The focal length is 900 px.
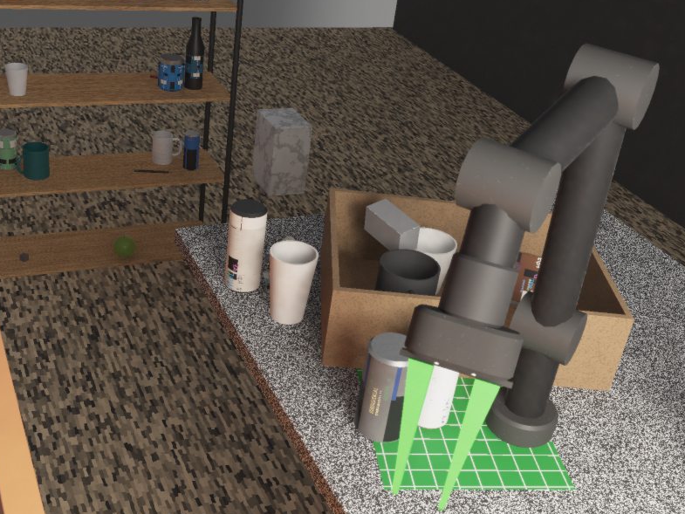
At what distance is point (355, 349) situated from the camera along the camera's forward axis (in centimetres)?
120.0

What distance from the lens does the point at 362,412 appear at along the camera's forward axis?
3.549 feet

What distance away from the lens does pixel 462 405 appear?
117.6 cm

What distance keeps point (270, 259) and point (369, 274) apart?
23.4 centimetres

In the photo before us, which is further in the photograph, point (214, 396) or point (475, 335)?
point (214, 396)

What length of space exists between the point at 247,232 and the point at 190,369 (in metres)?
1.481

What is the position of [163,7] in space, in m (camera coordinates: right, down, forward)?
(-0.541, -0.755, 2.730)

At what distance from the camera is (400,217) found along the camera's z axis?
4.369 feet

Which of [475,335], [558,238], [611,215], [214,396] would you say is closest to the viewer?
[475,335]

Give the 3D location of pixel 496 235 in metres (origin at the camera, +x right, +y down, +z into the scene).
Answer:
(0.135, -0.019, 0.788)

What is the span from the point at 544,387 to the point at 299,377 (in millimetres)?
314

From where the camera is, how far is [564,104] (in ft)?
2.759

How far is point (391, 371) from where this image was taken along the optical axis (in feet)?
3.393

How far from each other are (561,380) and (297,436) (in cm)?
38.5

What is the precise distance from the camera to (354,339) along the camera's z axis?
1.191 m

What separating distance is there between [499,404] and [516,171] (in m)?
0.440

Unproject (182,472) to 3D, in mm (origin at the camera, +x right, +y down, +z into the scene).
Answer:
(-409, 552, 2313)

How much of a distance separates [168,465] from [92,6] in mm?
1340

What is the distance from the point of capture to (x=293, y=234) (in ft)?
4.975

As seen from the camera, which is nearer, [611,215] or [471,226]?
[471,226]

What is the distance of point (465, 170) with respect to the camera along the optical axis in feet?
2.602

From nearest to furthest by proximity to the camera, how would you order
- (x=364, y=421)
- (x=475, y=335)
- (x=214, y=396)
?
(x=475, y=335) < (x=364, y=421) < (x=214, y=396)

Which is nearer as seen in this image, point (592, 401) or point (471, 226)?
point (471, 226)
